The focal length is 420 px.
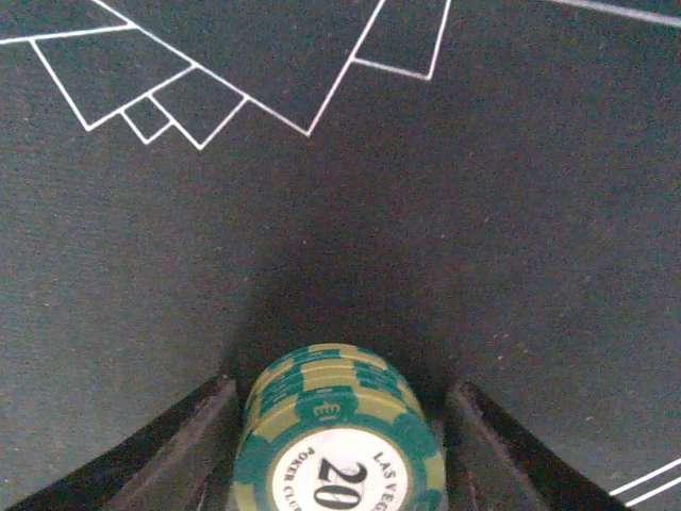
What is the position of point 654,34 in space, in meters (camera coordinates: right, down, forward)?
(0.060, -0.042, 0.079)

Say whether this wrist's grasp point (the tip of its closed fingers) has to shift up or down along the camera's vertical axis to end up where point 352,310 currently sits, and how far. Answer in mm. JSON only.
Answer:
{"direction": "up", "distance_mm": 22}

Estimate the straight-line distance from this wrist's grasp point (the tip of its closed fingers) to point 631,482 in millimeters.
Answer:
78

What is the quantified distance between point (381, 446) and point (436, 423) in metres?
0.028

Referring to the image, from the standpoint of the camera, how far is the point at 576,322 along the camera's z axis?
0.307 feet

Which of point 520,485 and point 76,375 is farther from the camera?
point 76,375

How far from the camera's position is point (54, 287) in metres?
0.087

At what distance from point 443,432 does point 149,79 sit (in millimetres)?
98

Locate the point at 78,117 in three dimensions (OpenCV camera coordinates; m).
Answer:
(-0.050, -0.026, 0.079)

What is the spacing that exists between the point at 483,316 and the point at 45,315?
0.313 feet

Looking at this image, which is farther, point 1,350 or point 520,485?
point 1,350

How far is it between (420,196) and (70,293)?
0.076 m

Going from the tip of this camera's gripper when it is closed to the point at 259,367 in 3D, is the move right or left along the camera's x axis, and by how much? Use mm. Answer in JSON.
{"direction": "left", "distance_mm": 19}

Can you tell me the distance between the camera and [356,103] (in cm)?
8.0

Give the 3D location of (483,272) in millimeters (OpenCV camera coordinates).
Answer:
(31, 4, 90)

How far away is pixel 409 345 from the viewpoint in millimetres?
93

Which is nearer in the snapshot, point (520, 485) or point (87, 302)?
point (520, 485)

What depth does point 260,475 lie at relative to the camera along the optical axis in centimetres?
7.7

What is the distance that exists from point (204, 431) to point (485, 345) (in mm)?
62

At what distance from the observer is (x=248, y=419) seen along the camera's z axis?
8.2cm

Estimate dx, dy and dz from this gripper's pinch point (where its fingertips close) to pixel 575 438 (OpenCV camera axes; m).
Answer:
(0.057, 0.011, 0.006)

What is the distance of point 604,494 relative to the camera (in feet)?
0.169

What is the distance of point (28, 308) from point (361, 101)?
0.269 ft

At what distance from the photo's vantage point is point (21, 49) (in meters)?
0.076

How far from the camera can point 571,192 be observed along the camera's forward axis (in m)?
0.086
